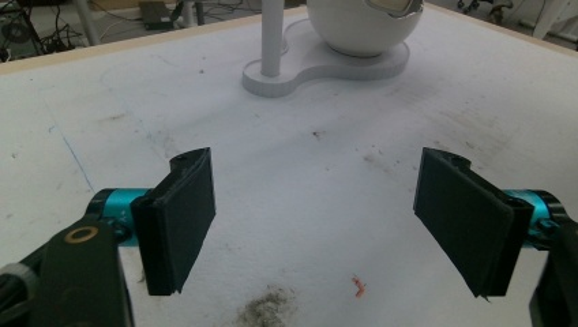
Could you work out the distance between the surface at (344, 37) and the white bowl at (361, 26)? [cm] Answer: That's roughly 2.4 centimeters.
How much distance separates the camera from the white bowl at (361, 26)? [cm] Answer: Somewhere near 31.4 centimeters.
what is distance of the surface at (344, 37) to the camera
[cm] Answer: Maybe 33.1 centimeters.
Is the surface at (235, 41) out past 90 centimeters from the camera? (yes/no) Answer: No.
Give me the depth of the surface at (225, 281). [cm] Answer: I'd say 16.6 centimeters.
